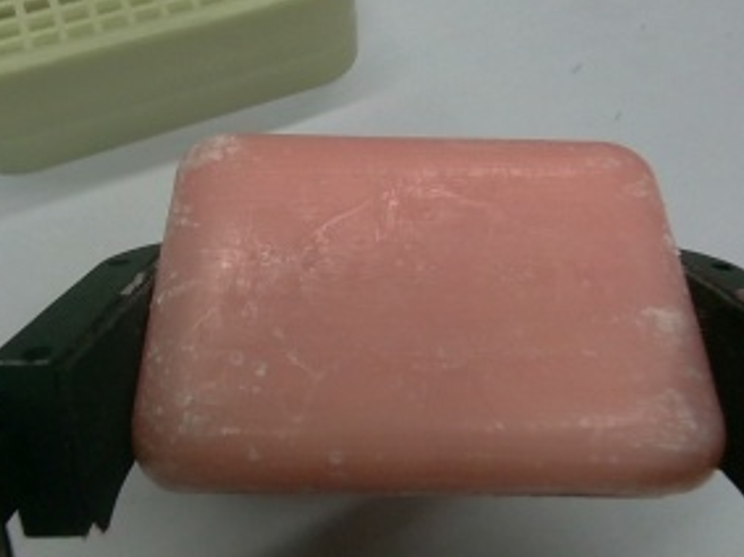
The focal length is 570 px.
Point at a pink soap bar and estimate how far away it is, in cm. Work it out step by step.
Pixel: (424, 334)
Edges: (149, 312), (696, 319)
Size in the image = √((696 − 149)² + (319 − 312)²) = 547 px
Real size ≈ 7.2 cm
Depth = focal length × real size / size in the image = 570 × 7.2 / 547 = 7.5 cm
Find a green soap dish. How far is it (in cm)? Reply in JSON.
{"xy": [88, 38], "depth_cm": 14.0}
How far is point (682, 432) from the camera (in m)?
0.067
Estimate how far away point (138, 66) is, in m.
0.147
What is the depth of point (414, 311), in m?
0.073
